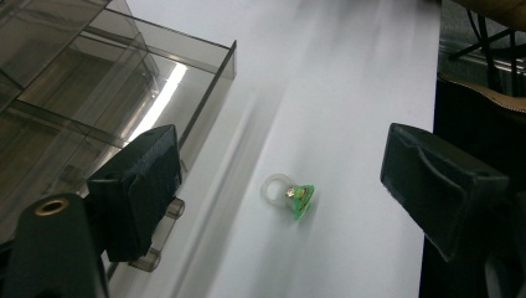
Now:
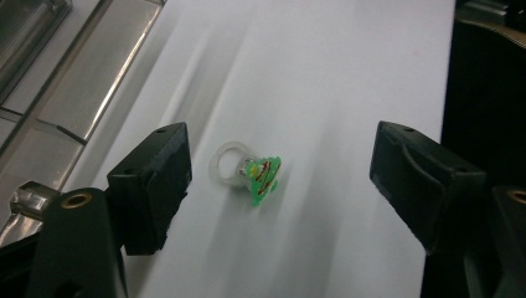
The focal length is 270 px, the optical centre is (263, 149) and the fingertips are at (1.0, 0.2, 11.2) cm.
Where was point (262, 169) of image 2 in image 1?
[303, 193]
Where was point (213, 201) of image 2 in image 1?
[264, 216]
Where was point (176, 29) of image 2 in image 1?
[232, 92]
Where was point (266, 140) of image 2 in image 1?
[301, 173]
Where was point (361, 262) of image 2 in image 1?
[374, 264]
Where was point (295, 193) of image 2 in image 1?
[324, 212]
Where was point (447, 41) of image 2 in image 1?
[432, 96]
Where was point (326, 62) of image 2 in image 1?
[343, 117]
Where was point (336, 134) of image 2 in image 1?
[352, 170]
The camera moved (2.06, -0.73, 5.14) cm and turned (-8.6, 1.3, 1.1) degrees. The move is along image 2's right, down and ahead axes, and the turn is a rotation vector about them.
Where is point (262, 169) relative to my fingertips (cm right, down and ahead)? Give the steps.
Match in image 1: (303, 193)
Lens distortion: small
Without the rotation = (303, 193) rotated by (8.6, -1.3, -1.1) degrees = (297, 151)
Parallax in x = 297 - 262 = 35 px
Pixels from centre = 297 - 263 = 34 px
Depth = (focal length × move right - pixels from centre × move ahead) / parallax = (270 × 2.06 - 34 × 5.14) / 35 = (556.2 - 174.76) / 35 = 381.44 / 35 = 10.9 cm
Right of the camera = (x - centre x) × depth / focal length = (262 - 263) × 10.9 / 270 = 0.0 cm
Down from the camera = (y - centre y) × depth / focal length = (169 - 149) × 10.9 / 270 = 0.8 cm
From the fingertips = (right, down, depth) - fingertips = (0.0, 0.8, 10.9) - (1.0, 0.2, 11.2) = (-1.0, 0.6, -0.3) cm
Would the fingertips close on that exact spot? yes
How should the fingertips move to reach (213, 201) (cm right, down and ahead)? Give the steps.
Match in image 1: (264, 216)
Lens distortion: small
Without the rotation = (264, 216) rotated by (8.6, -1.3, -1.1) degrees = (259, 174)
Parallax in x = 259 - 213 = 46 px
Pixels from centre = 259 - 263 = -4 px
Depth = (focal length × move right - pixels from centre × move ahead) / parallax = (270 × 2.06 - (-4) × 5.14) / 46 = (556.2 - (-20.56)) / 46 = 576.76 / 46 = 12.5 cm
Right of the camera = (x - centre x) × depth / focal length = (213 - 263) × 12.5 / 270 = -2.3 cm
Down from the camera = (y - centre y) × depth / focal length = (201 - 149) × 12.5 / 270 = 2.4 cm
From the fingertips = (right, down, depth) - fingertips = (-2.3, 2.4, 12.5) - (1.0, 0.2, 11.2) = (-3.3, 2.2, 1.3) cm
Would the fingertips close on that exact spot? no
